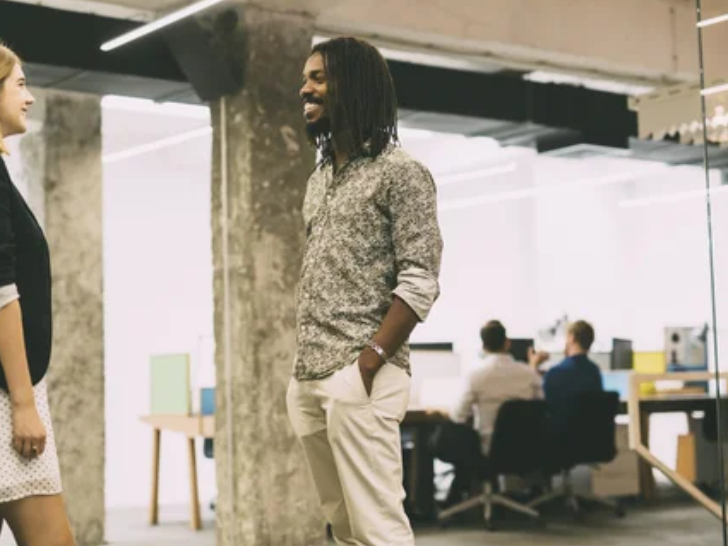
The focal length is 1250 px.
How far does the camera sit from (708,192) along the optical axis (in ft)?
13.5

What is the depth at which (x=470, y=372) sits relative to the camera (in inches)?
299

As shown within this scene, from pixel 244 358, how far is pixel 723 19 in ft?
8.70

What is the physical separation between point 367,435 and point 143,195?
894cm

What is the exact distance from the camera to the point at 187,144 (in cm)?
1112

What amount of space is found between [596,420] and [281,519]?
2.88 m

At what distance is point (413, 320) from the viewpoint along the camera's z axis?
2383 mm

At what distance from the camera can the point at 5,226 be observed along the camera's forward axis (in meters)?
2.28

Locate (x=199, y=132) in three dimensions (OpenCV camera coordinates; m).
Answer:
(-1.37, -1.17, 10.40)

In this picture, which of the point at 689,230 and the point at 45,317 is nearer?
the point at 45,317

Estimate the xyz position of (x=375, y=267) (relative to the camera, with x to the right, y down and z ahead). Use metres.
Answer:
(0.02, -0.01, 2.47)

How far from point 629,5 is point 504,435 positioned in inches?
112

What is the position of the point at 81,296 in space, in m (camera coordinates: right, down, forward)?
(-1.64, 0.14, 7.26)

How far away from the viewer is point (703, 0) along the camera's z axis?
411 centimetres

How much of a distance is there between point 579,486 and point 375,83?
695cm

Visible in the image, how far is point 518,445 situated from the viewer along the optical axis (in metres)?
7.54

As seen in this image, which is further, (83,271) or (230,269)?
(83,271)

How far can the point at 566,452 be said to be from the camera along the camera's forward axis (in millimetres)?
7779

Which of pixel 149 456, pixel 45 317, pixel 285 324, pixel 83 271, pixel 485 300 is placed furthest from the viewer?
pixel 485 300

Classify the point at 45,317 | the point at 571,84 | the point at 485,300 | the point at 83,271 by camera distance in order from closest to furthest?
the point at 45,317 → the point at 83,271 → the point at 571,84 → the point at 485,300

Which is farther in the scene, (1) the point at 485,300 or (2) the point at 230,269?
(1) the point at 485,300

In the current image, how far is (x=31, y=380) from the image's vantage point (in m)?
2.31

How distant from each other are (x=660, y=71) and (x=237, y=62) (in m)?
3.47
